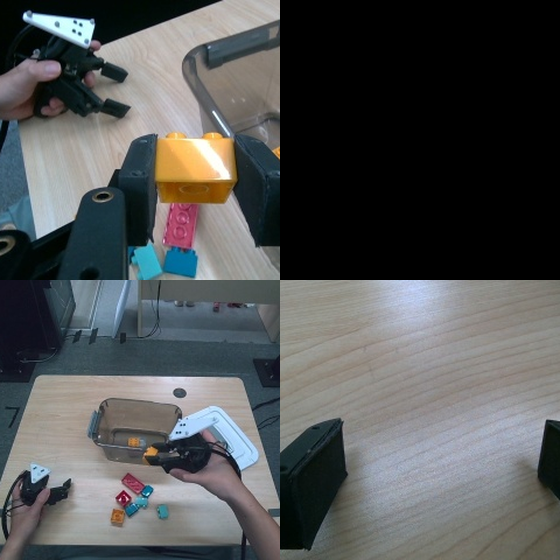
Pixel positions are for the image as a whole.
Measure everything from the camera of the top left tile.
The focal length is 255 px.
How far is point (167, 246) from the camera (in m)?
0.272
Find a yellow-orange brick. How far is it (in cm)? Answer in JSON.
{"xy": [196, 167], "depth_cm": 9.4}
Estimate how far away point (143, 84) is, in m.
0.425
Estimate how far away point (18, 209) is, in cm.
39.2
